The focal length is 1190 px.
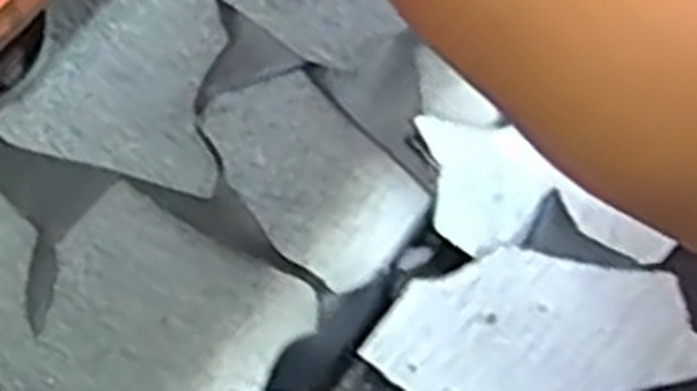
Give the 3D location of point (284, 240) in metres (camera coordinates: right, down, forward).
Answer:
(-0.027, 0.019, 0.495)

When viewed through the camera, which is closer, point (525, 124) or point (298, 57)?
point (525, 124)

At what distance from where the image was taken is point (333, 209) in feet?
1.654

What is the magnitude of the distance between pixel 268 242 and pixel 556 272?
0.415 feet

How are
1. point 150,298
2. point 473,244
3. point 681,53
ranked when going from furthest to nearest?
point 473,244 → point 150,298 → point 681,53

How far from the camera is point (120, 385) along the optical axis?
462mm

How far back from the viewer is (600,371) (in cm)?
49.5

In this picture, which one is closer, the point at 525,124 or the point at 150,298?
the point at 525,124

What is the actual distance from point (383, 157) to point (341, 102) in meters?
0.032

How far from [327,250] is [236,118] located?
2.95 inches

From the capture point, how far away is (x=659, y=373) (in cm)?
49.1

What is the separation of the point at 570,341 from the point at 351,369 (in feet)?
0.302

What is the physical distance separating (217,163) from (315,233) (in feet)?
0.175

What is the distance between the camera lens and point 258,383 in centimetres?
46.5

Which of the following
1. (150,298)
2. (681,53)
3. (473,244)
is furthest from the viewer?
(473,244)

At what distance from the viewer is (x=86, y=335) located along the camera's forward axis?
47.0 centimetres

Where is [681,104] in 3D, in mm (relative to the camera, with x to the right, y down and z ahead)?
(93, -26, 339)

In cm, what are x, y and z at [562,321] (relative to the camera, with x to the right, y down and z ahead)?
(9.0, 5.3, 50.8)

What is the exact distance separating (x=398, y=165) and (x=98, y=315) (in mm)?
142

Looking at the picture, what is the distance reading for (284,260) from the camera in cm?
48.8

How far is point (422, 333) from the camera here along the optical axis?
19.64 inches

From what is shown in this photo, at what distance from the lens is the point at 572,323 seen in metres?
0.507

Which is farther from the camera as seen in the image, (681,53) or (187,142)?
(187,142)
